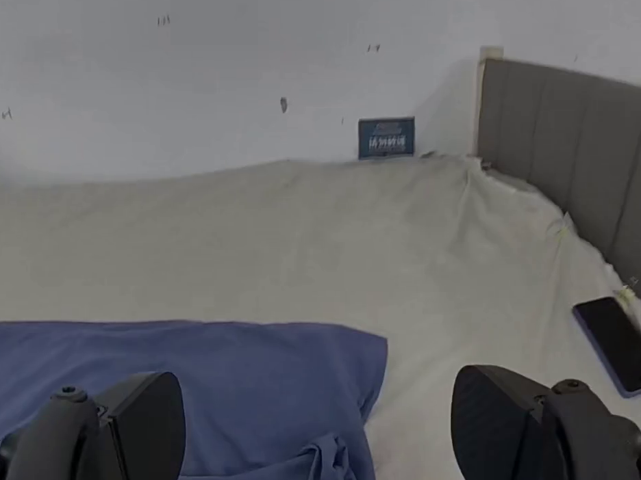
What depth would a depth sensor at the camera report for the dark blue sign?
roughly 118.5 cm

